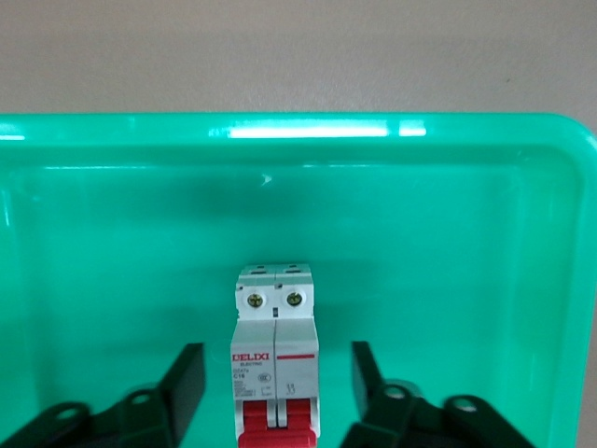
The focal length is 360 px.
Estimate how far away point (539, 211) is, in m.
0.191
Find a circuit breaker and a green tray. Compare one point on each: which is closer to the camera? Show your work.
Circuit breaker: pixel (274, 349), depth: about 14.5 cm
Green tray: pixel (444, 229), depth: about 20.3 cm
Depths: 14.5 < 20.3
Closer to the camera: circuit breaker
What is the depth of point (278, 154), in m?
0.183
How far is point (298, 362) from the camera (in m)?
0.145
